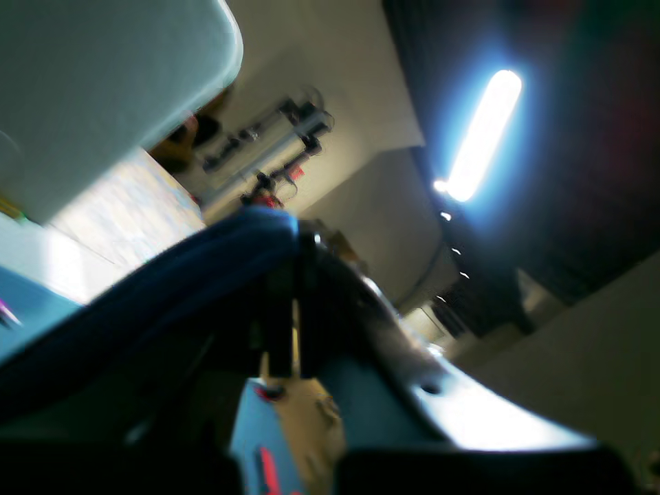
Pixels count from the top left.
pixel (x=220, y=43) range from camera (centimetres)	53.8
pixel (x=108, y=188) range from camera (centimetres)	86.7
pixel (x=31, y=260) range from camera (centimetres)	50.3
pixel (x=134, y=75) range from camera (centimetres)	51.9
